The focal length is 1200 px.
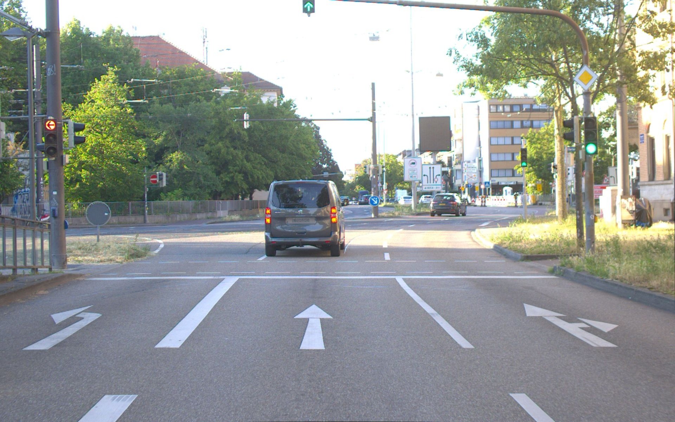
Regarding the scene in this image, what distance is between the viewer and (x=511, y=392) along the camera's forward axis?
9.46 m

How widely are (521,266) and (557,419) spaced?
1849 cm

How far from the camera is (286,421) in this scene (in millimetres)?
8317

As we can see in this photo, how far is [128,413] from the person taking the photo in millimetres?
8591

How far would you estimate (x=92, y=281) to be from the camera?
71.1ft

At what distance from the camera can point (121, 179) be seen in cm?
7314

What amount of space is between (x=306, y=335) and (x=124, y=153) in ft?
207

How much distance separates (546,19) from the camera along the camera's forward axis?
27.3 m

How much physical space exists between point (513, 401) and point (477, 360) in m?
2.31

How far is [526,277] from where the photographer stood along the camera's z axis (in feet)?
74.4

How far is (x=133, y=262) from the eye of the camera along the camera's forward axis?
2761 centimetres

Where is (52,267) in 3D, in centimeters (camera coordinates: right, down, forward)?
(-523, 111, 2224)

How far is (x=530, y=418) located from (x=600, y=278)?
12565mm

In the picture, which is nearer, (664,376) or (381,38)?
(664,376)

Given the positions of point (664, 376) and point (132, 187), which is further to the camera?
point (132, 187)

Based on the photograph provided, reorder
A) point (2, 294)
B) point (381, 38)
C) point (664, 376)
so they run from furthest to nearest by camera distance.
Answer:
point (381, 38), point (2, 294), point (664, 376)

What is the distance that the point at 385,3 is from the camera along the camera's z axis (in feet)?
84.0

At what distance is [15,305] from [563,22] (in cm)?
1478

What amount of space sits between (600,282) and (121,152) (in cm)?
5586

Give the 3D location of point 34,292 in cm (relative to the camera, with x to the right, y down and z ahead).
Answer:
(-449, 127, 1795)

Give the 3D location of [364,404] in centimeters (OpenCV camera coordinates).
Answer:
(21, 146, 896)

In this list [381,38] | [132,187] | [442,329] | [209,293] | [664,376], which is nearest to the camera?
[664,376]

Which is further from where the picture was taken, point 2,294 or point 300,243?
point 300,243
